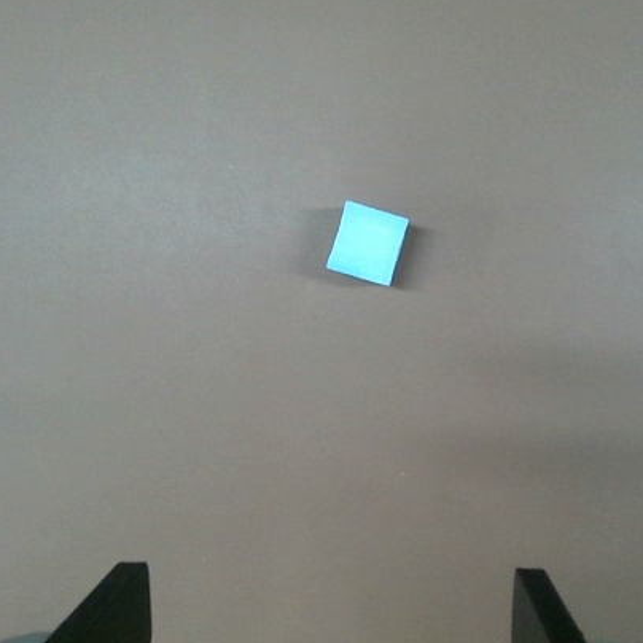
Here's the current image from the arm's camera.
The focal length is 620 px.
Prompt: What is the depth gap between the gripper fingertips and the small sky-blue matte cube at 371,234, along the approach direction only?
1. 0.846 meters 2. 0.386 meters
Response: 2

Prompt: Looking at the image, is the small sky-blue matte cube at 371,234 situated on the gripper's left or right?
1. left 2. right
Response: 2

